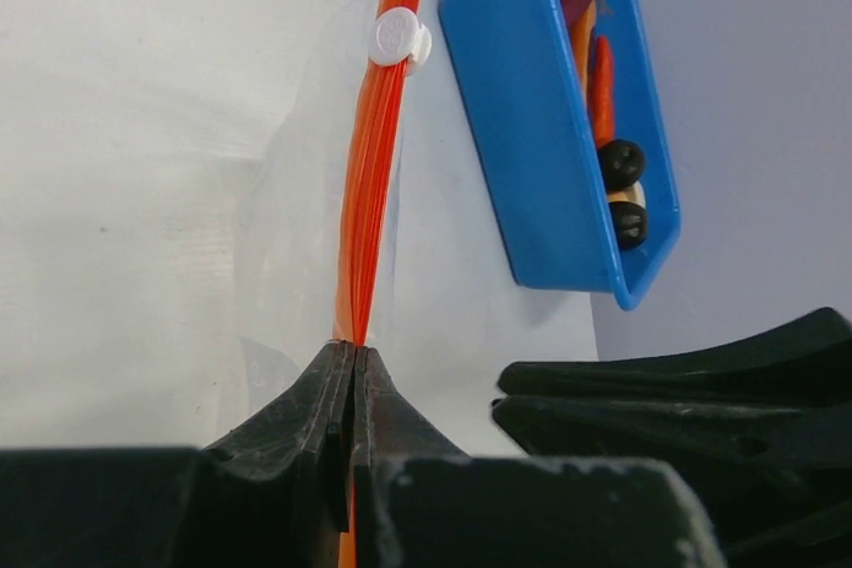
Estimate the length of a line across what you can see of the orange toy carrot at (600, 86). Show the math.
Physical span: about 14.4 cm
Edge pixels: (600, 36), (602, 146)
Span in the image = sqrt((602 - 600)^2 + (146 - 36)^2) = 110 px
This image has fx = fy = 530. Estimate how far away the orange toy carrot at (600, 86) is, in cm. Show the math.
Distance = focal length * physical span / span in the image = 530 * 14.4 / 110 = 69.4 cm
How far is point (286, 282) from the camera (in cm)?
37.0
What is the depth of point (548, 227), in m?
0.56
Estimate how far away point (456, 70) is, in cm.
56.4
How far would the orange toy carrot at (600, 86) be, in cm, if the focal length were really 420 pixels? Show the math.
Distance = focal length * physical span / span in the image = 420 * 14.4 / 110 = 55.0 cm
